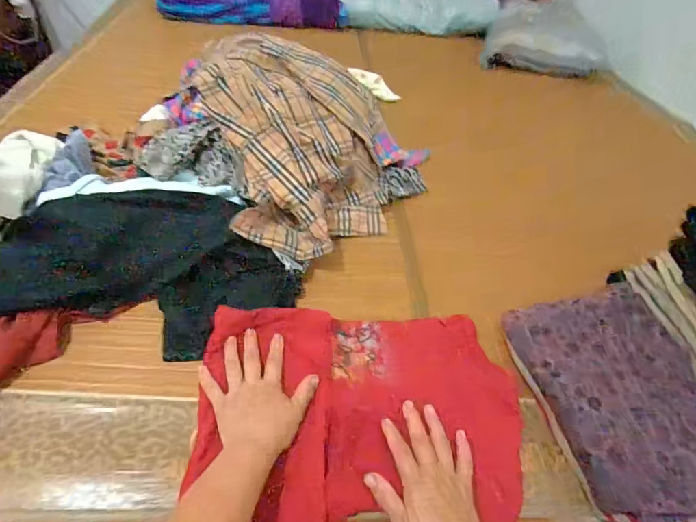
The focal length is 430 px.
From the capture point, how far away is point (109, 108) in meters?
1.08

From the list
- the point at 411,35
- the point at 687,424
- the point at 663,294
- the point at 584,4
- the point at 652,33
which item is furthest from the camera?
the point at 411,35

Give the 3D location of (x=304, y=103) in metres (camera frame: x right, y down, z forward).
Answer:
(-0.076, -0.271, 0.724)

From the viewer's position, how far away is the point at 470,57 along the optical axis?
1547mm

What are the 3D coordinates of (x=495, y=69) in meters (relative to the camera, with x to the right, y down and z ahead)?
(0.509, -0.666, 1.489)

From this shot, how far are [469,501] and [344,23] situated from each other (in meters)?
1.73

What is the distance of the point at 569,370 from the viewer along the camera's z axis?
0.55 metres

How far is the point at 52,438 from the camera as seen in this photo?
1.598 ft

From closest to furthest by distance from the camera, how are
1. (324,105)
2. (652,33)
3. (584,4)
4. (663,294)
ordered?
(663,294), (324,105), (652,33), (584,4)

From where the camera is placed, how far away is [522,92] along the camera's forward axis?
139.9 centimetres

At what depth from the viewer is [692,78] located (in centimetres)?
109.8

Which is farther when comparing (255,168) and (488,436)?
(255,168)

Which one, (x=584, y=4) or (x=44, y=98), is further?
(x=584, y=4)

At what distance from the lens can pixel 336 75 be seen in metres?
0.77

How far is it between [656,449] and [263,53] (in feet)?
2.61

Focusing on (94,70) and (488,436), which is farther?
(94,70)

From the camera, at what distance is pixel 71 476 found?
0.46 metres

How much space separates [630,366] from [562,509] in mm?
192

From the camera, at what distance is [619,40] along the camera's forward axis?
1315 millimetres

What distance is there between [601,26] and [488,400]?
137.6cm

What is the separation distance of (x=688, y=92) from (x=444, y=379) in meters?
1.10

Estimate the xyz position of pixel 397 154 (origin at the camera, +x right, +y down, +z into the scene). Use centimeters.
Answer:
(10.8, -23.3, 93.4)

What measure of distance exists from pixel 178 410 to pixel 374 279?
33.8 centimetres
